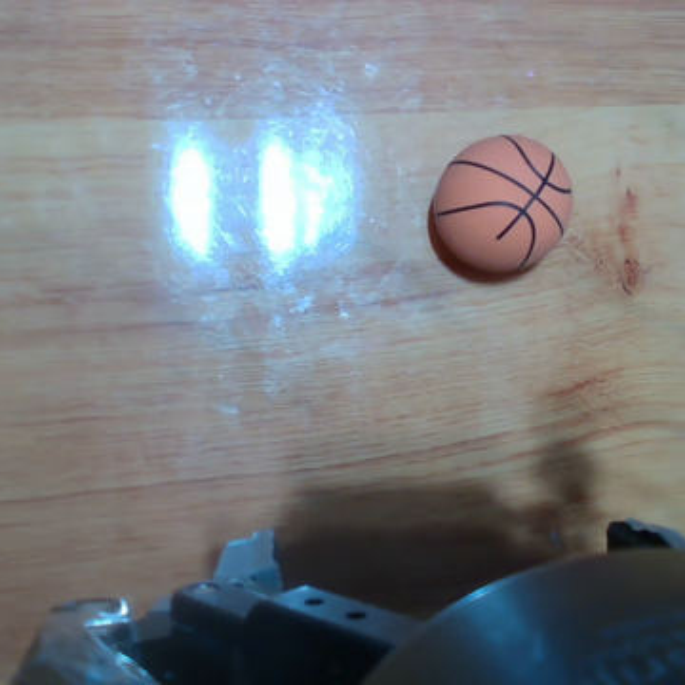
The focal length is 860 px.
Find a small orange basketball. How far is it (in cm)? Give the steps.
Position in the image: (505, 206)
Edges: (453, 253), (552, 153)
Span in pixels = √((552 - 453)² + (253 - 153)²) = 141 px
Physical span ≈ 5.9 cm
Distance from the camera = focal length × physical span / span in pixels = 860 × 5.9 / 141 = 36.0 cm
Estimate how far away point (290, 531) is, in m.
0.43
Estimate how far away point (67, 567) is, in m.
0.43
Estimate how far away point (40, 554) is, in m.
0.43
